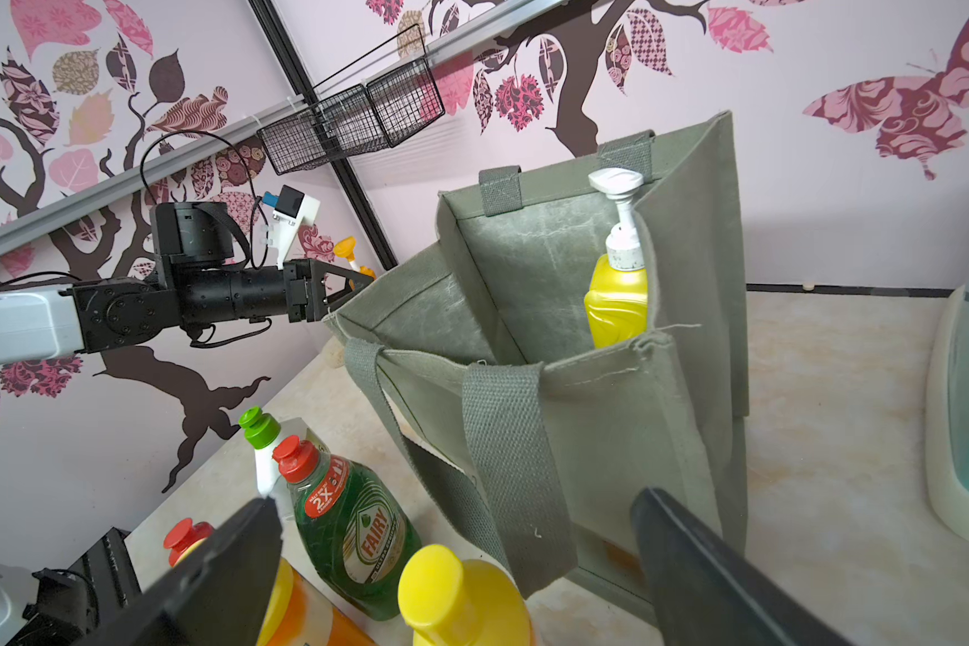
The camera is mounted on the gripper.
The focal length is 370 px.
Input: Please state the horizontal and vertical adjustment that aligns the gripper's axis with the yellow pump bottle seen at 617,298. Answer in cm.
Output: right 11.9 centimeters; down 3.5 centimeters
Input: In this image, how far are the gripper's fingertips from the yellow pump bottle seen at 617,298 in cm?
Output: 22.9 centimeters
